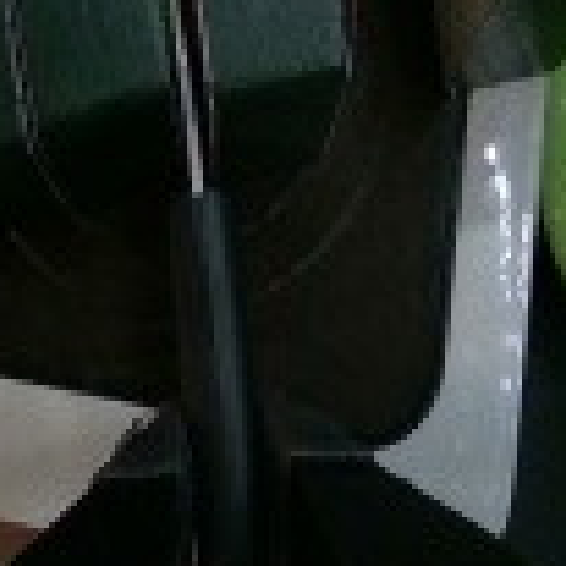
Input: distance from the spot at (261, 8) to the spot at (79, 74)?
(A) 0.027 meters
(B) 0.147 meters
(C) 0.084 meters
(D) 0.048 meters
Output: A
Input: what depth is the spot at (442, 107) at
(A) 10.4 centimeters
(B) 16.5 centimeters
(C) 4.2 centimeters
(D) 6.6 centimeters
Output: B
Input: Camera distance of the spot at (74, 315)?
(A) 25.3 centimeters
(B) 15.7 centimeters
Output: B
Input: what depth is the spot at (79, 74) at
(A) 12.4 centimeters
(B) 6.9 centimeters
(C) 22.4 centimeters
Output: A
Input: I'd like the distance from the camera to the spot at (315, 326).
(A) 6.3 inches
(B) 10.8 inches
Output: A
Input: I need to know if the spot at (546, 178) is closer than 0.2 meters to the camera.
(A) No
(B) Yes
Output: B
